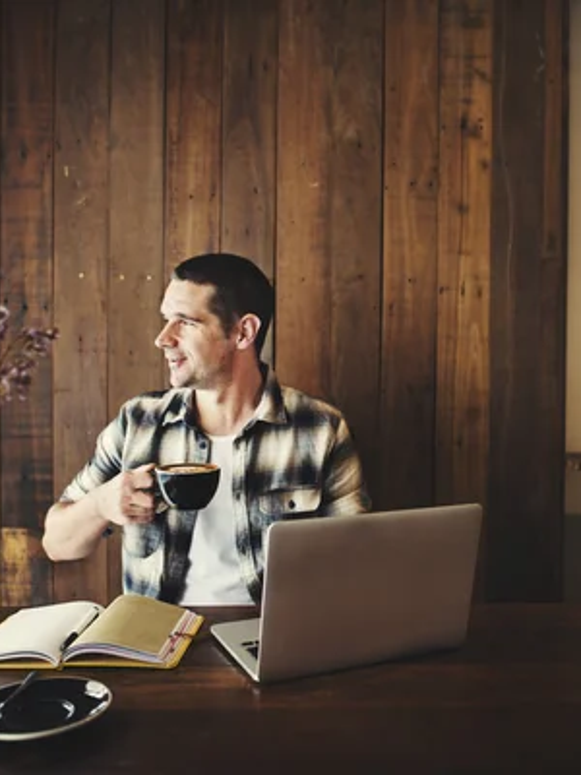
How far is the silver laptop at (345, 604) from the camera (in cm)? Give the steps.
Edge pixels: (210, 628), (471, 604)
True span: about 37.2 cm
Span in the image = sqrt((471 - 210)^2 + (628 - 604)^2) = 262 px
Focal length: about 820 px
Depth = focal length * true span / span in the image = 820 * 37.2 / 262 = 116.4 cm
